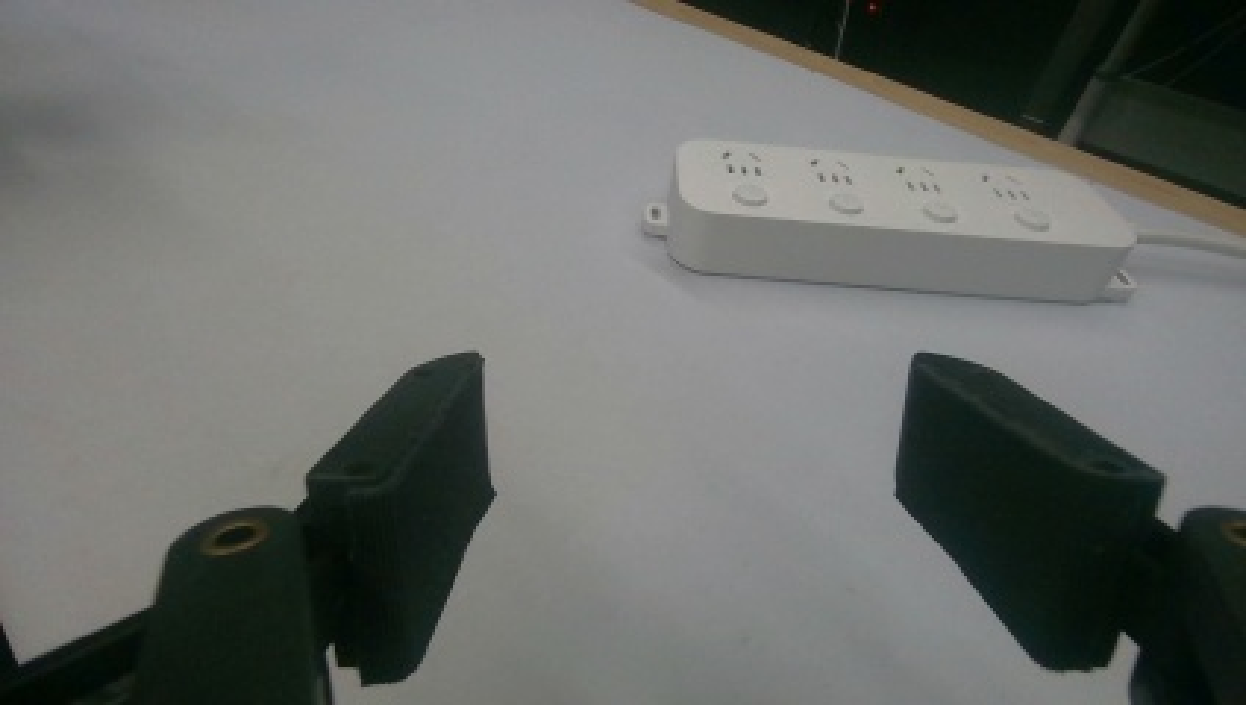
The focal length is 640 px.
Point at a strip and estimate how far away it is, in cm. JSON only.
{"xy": [894, 221], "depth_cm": 26.5}
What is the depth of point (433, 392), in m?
0.088
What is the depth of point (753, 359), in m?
0.245
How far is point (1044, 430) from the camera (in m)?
0.077
